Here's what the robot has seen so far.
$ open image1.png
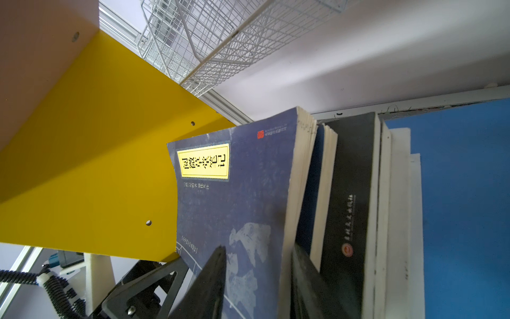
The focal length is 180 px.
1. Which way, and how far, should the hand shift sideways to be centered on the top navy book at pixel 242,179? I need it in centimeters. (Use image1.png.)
left 1.0 cm
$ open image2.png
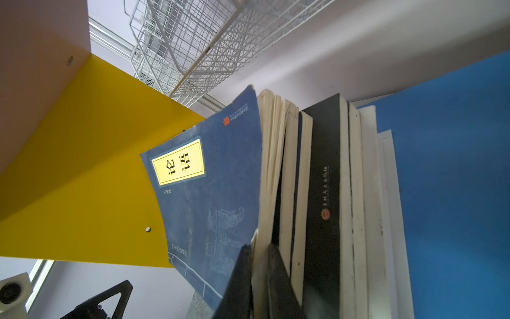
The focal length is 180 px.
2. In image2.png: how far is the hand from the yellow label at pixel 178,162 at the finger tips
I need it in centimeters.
approximately 11.3 cm
